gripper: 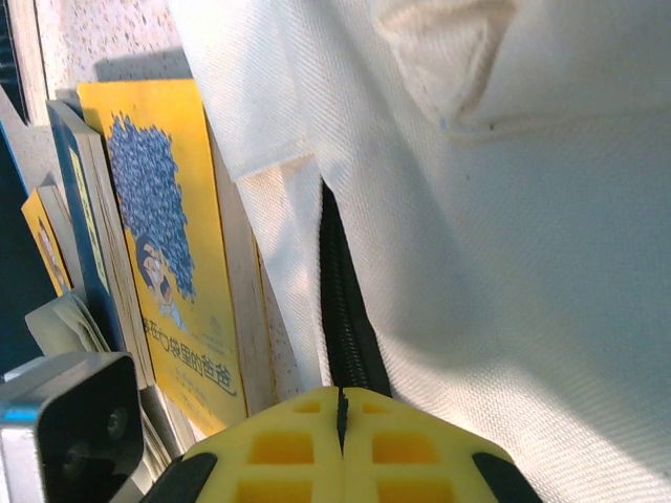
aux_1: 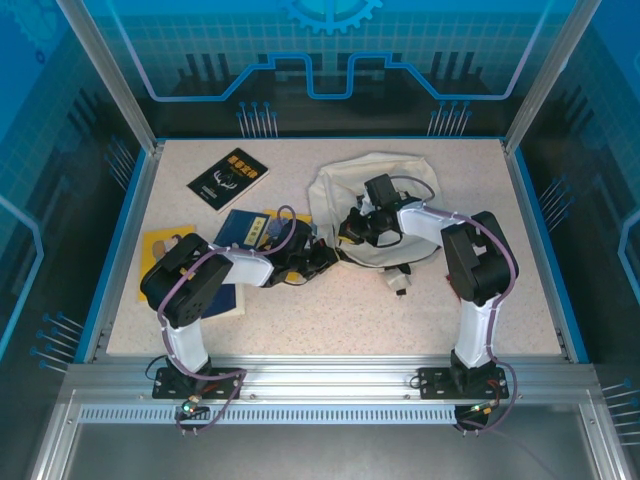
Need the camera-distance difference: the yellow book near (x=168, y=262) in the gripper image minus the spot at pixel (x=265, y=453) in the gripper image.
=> Approx. 14.0 cm
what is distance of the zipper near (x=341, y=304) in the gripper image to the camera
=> Approx. 11.7 cm
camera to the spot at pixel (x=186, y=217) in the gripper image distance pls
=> Approx. 17.7 cm
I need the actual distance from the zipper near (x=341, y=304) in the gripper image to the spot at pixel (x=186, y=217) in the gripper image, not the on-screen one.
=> Approx. 9.5 cm
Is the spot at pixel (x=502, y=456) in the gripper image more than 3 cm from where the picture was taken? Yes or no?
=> Yes
